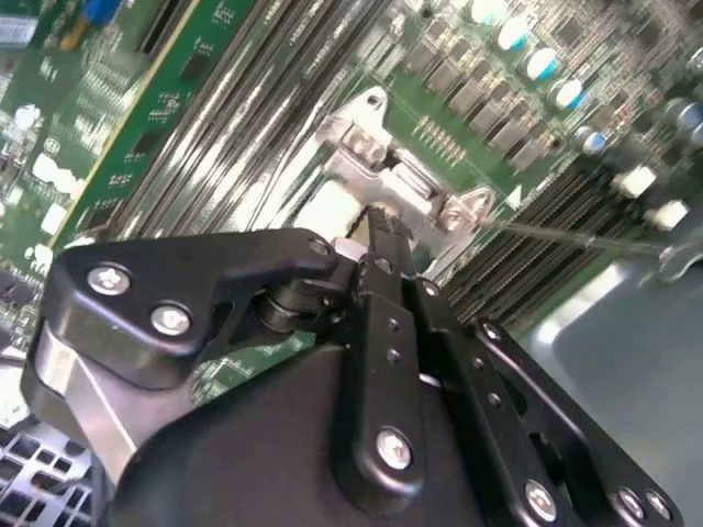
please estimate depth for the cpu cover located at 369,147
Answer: 6.1in
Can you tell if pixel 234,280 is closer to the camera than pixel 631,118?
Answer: yep
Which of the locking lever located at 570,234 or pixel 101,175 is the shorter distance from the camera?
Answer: pixel 101,175
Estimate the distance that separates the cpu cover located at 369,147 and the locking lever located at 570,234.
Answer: 3.5in
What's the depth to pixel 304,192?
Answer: 6.5in
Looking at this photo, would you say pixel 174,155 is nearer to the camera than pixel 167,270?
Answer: nope
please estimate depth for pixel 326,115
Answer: 6.1in
